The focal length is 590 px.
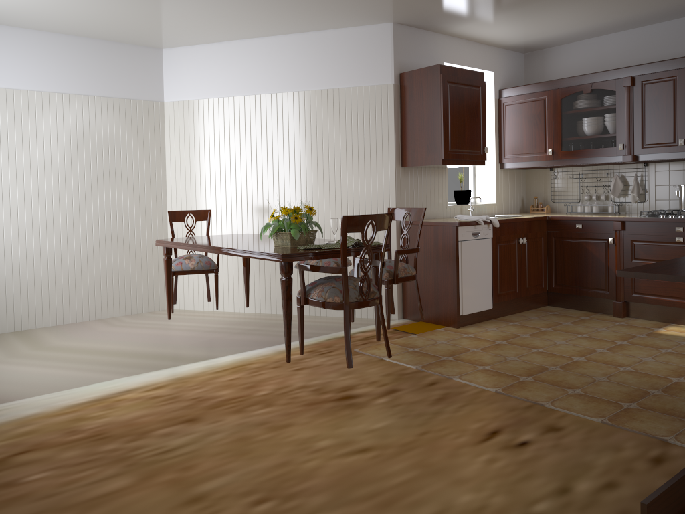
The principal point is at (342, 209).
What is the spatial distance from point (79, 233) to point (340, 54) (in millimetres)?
2709

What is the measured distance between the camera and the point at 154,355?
12.9 feet

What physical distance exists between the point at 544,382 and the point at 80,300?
384cm

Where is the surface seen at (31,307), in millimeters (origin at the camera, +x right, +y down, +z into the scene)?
(-2546, 801, 4845)

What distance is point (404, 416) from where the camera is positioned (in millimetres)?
2772

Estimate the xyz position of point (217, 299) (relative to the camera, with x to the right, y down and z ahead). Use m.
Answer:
(-0.94, 0.67, 4.44)

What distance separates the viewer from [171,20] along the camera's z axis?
4674 millimetres

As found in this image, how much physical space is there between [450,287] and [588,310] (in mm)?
1378

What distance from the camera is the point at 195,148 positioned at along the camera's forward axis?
5.46 meters

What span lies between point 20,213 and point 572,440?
4.36 meters

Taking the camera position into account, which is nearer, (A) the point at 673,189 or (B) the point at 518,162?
(A) the point at 673,189

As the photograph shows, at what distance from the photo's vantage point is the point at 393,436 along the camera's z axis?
8.38 ft

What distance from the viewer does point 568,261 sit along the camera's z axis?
16.8 feet

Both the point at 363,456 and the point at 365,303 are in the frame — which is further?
the point at 365,303

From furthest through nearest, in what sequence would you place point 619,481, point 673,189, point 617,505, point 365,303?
1. point 673,189
2. point 365,303
3. point 619,481
4. point 617,505

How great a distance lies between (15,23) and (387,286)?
11.8ft

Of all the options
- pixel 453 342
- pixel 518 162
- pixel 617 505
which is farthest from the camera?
pixel 518 162

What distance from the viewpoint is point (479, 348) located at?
3921 mm

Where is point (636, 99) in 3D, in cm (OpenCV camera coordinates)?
(237, -89, 476)

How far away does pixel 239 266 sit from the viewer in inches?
211

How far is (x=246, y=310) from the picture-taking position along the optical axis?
17.5 ft

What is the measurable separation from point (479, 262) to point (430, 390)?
1730 mm
